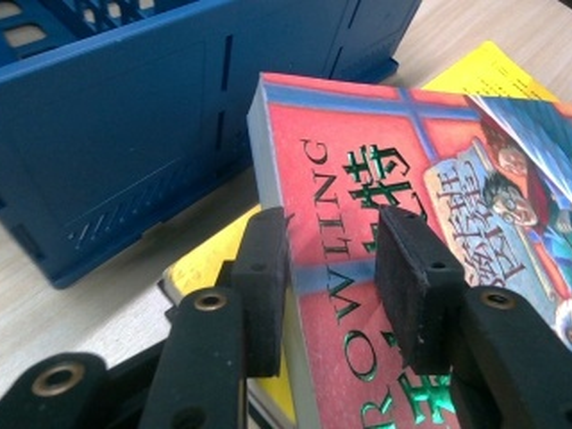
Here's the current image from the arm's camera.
What's the straight distance from pixel (565, 142) over to the illustrated book located at (453, 206) (cm)?
Answer: about 8.5 centimeters
I'd like the distance from the camera to the illustrated book located at (453, 206). Give it in cm.
Answer: about 11.8 centimeters
Depth ordering question: pixel (269, 353) in front of pixel (340, 29) relative to the camera?
Answer: yes
Does pixel (33, 322) appear closer to the camera than pixel (454, 247) in this picture?
Answer: no
How far does pixel (25, 356) lie from the point of view of this shot (cm)?
Answer: about 14.3 centimeters
distance from camera to pixel (565, 142) (cm)?
Answer: about 16.1 centimeters
